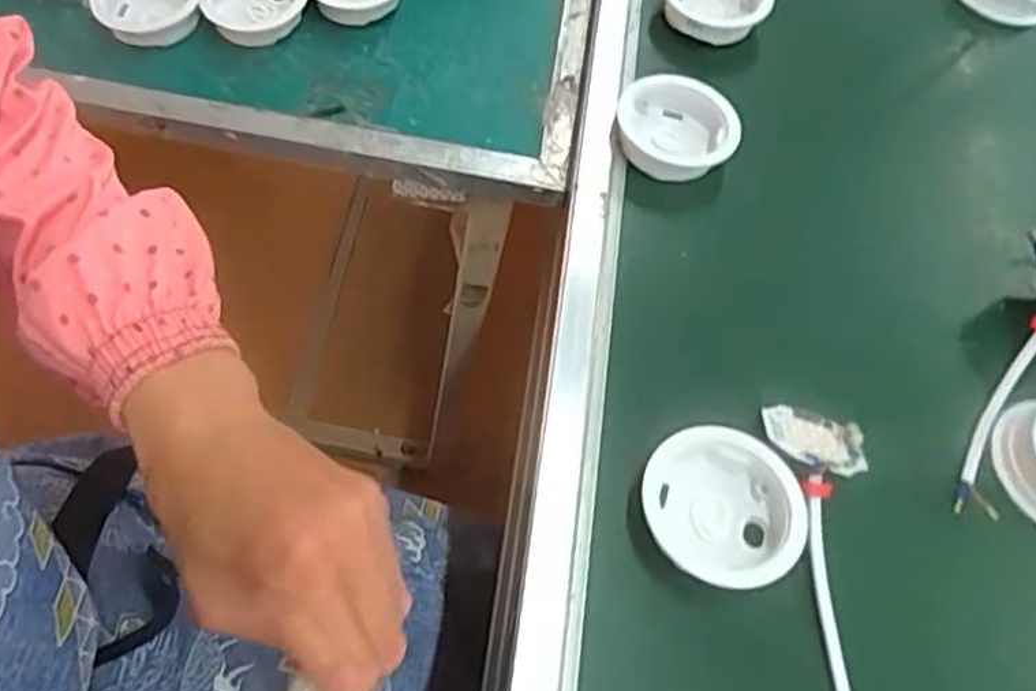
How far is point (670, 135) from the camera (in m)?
0.475
